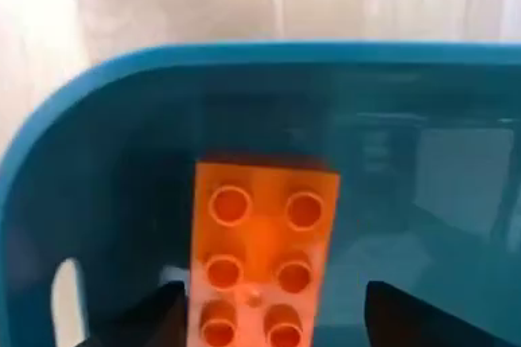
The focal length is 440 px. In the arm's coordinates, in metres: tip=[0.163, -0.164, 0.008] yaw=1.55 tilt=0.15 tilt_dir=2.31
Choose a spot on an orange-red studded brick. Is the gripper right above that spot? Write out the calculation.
Orange-red studded brick: at (260, 285)
Spot straight below the gripper: (271, 304)
Error right in the picture ≈ -0.004 m
Error up in the picture ≈ 0.008 m
Picture right, in the arm's axes = (cos(yaw), sin(yaw)) = (cos(1.55), sin(1.55)) = (0.021, 1.000)
Picture up, in the arm's axes = (-sin(yaw), cos(yaw)) = (-1.000, 0.021)
Move = error right × picture right + error up × picture up = -0.004 × (0.021, 1.000) + 0.008 × (-1.000, 0.021) = (-0.008, -0.004) m
Target = tip + move = (0.163, -0.164) + (-0.008, -0.004) = (0.155, -0.168) m
Length of the move = √((-0.008)² + (-0.004)²) = 0.009 m
Lined up (within 0.02 m)? 0.009 < 0.02, so yes
